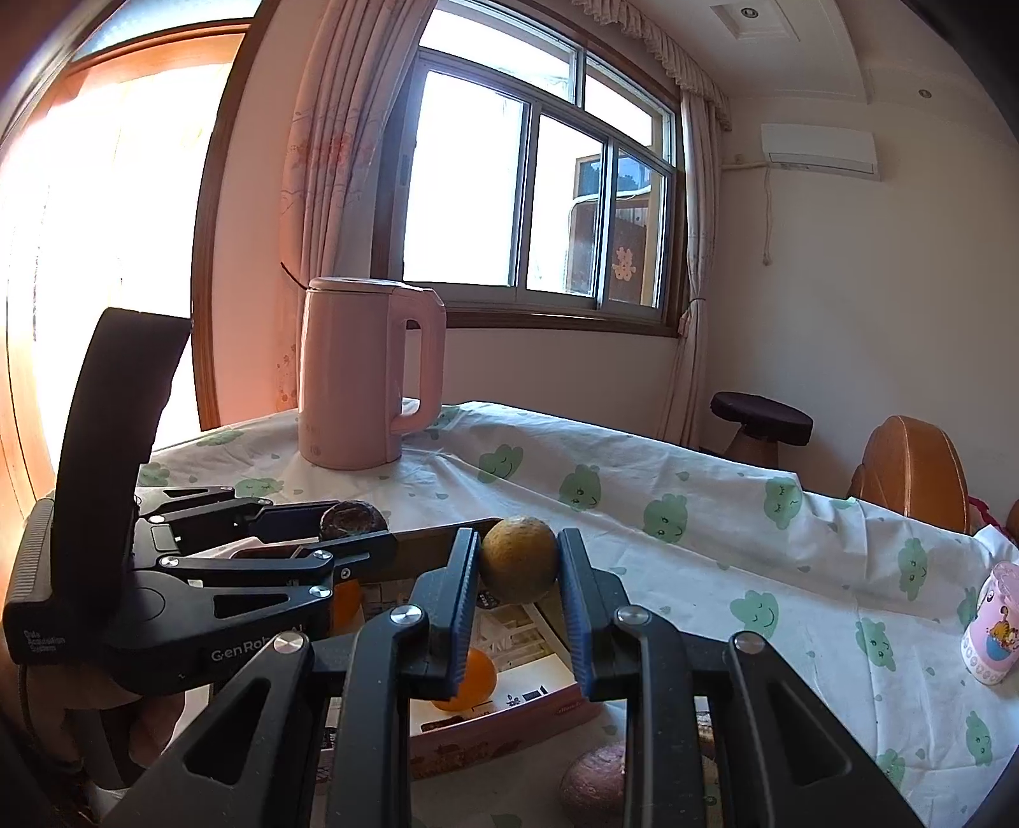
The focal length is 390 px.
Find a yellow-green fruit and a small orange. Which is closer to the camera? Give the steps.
Yellow-green fruit: pixel (518, 564), depth ≈ 10.6 cm
Small orange: pixel (476, 688), depth ≈ 16.4 cm
Depths: 10.6 < 16.4
Closer: yellow-green fruit
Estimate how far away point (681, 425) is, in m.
2.223
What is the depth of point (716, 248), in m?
2.100
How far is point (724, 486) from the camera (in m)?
0.346
